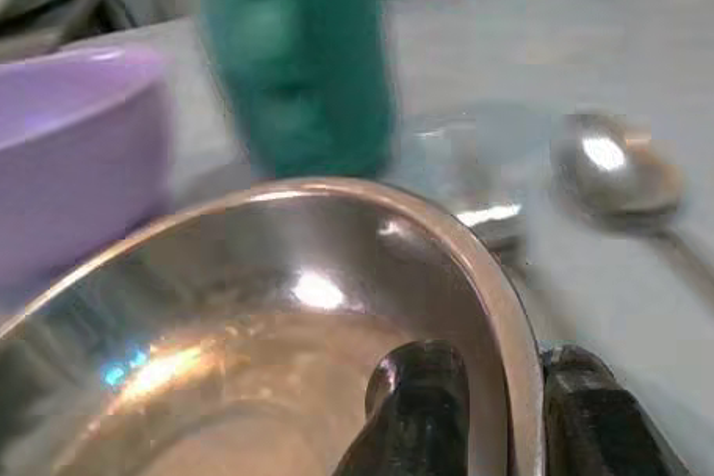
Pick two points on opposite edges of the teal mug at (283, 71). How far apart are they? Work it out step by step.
True size ≈ 6.7 cm
Endpoints: (215, 71), (389, 71)
Size in pixels = 389 - 215 = 174 px
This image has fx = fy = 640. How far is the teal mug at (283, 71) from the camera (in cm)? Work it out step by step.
Distance from the camera = focal length × true size / size in pixels = 640 × 6.7 / 174 = 24.6 cm
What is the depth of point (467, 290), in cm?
11.4
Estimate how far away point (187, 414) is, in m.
0.170
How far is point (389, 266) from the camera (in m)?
0.148
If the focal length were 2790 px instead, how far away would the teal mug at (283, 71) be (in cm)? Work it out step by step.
Distance from the camera = focal length × true size / size in pixels = 2790 × 6.7 / 174 = 107.4 cm
